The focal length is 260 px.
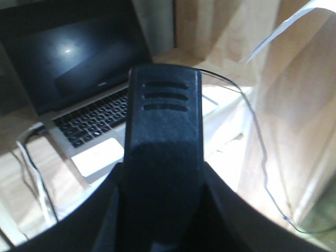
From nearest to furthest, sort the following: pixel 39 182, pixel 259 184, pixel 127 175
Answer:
pixel 127 175 → pixel 39 182 → pixel 259 184

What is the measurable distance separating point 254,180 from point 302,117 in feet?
1.212

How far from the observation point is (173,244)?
0.081 m

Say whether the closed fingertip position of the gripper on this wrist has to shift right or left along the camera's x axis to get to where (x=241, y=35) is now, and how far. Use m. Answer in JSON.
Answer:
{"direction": "right", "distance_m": 0.190}

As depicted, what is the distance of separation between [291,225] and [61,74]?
95.1cm

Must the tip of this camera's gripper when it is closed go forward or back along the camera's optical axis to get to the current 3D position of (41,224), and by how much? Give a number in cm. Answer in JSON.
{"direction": "forward", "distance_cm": 28.1}

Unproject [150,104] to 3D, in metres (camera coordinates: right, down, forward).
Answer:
(-0.004, -0.004, 0.096)

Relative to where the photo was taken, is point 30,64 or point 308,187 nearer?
point 30,64

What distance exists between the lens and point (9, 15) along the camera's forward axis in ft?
1.684

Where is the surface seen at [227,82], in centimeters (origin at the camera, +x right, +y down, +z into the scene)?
(16.4, -8.0, 65.7)

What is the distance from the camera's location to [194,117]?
95 millimetres

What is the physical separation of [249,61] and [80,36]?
1.312 feet

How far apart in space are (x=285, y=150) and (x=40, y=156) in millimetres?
717

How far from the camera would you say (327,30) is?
1.948 feet

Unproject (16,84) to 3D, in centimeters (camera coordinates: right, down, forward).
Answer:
(-34.9, -7.2, 63.5)

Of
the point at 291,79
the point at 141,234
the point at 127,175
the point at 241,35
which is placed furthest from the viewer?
the point at 291,79

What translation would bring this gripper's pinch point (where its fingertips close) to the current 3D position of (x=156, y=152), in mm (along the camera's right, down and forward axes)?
(-2, -17, -31)

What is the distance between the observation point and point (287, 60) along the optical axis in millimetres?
702

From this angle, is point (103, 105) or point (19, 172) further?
point (103, 105)

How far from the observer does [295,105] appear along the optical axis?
0.741 m

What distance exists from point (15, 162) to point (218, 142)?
0.455 m

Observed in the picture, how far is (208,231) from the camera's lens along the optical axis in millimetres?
67

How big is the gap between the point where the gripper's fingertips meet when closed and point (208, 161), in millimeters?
592

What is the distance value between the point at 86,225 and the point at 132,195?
0.020 m

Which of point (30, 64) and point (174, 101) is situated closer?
point (174, 101)

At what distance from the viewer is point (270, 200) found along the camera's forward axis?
39.14 inches

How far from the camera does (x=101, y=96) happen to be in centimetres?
60.6
